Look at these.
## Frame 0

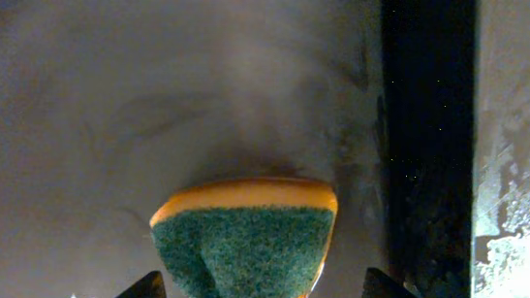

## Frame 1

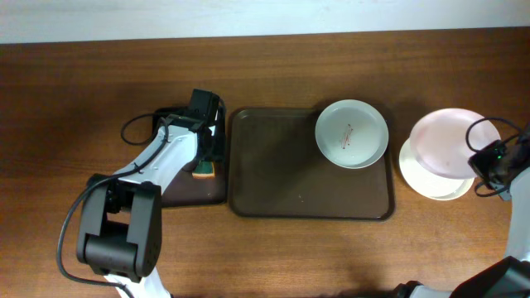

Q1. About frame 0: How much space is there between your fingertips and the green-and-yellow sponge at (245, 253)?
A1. About 0.4in

